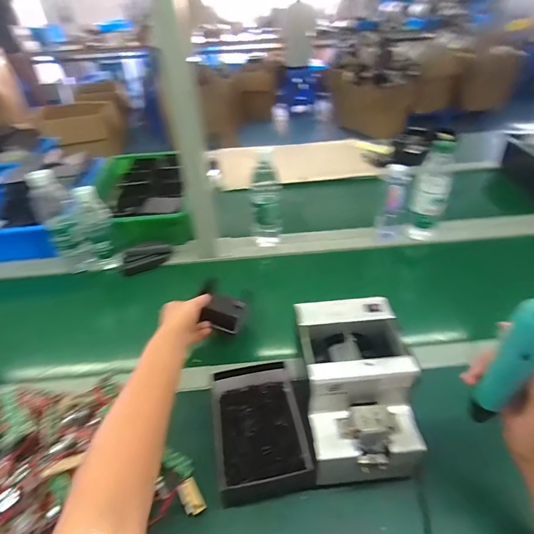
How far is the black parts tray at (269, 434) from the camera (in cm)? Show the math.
Endpoints: (256, 364), (269, 498)
True size ≈ 18.4 cm
Size in pixels = √((269 − 256)² + (498 − 364)²) = 135 px
Focal length ≈ 360 px
Distance from the camera = focal length × true size / size in pixels = 360 × 18.4 / 135 = 49.1 cm
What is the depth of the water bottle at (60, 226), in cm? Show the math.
Endpoints: (44, 168), (77, 272)
True size ≈ 23.1 cm
Size in pixels = √((77 − 44)² + (272 − 168)²) = 109 px
Distance from the camera = focal length × true size / size in pixels = 360 × 23.1 / 109 = 76.3 cm
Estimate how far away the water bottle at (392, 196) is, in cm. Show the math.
Endpoints: (401, 164), (383, 237)
True size ≈ 17.6 cm
Size in pixels = √((401 − 383)² + (237 − 164)²) = 75 px
Distance from the camera = focal length × true size / size in pixels = 360 × 17.6 / 75 = 84.5 cm
